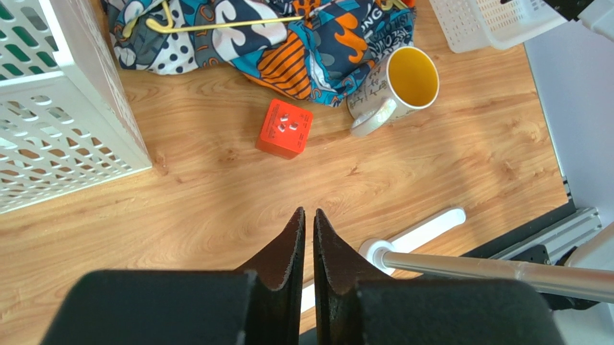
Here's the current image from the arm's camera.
Judging by eye, the surface at (513, 244) is 62.8 centimetres from the camera.
The 3D distance between the surface at (150, 70) and the surface at (362, 16) comes to 28.7 centimetres.
The camera is separated from the surface at (107, 25) by 40.0 centimetres.
Seen from the camera, the surface at (364, 149) lies further off than the surface at (150, 70) by about 12.0 centimetres.
From the viewpoint of this photo, the surface at (13, 231) is 34.6 centimetres away.
The surface at (13, 231) and the surface at (364, 149) are 46.9 centimetres apart.
